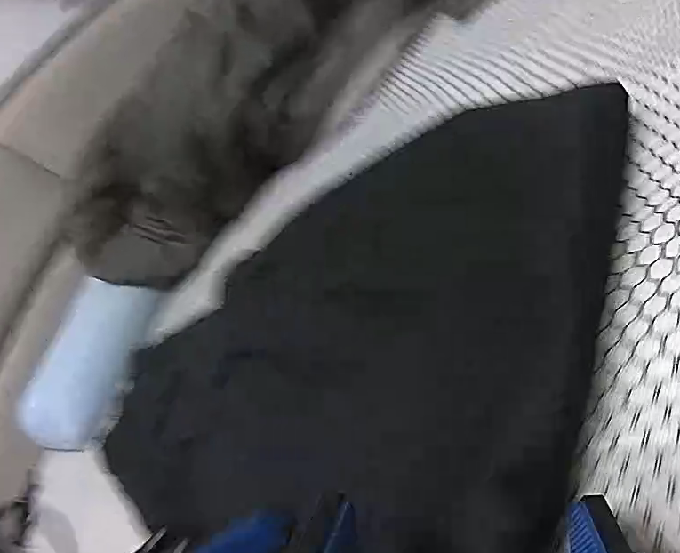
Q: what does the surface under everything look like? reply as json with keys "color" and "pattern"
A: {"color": "white", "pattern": "black mesh or net-like pattern"}
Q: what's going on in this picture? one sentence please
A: a blurry close-up of a big piece of black fabric spread on a patterned surface, with a dark grey-brown sleeve-like shape and a pale blue rounded object off to the left and bits of a blue and black gripper at the bottom.
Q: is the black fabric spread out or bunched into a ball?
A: spread out, mostly flat
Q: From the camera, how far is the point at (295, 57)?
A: 30.1 inches
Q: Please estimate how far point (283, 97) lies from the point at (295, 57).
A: 2.5 inches
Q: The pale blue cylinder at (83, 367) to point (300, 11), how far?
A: 28.7 inches
